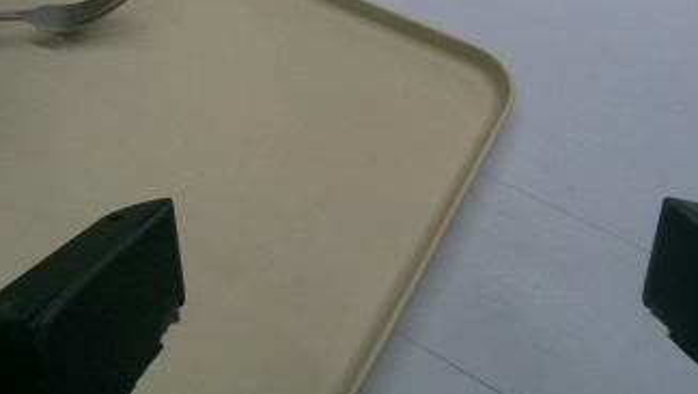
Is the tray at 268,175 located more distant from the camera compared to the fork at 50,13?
no
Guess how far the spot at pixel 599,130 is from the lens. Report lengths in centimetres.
25.9 centimetres
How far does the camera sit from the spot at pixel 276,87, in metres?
0.267 metres
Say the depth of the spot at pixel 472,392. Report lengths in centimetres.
19.5 centimetres
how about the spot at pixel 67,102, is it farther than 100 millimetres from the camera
yes
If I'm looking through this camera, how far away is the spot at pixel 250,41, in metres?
0.283 metres
